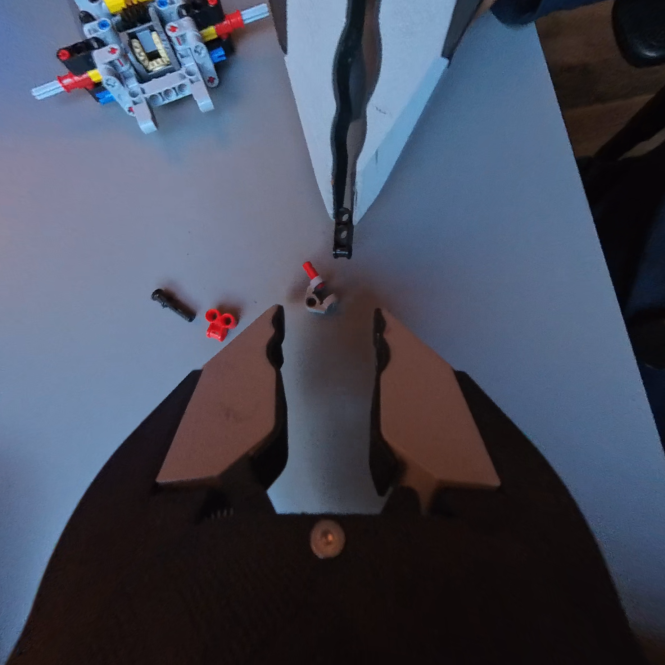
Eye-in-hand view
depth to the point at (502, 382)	0.158 metres
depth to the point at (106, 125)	0.172 metres
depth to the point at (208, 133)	0.173 metres
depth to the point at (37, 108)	0.173 metres
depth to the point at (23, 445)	0.151 metres
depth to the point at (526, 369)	0.159 metres
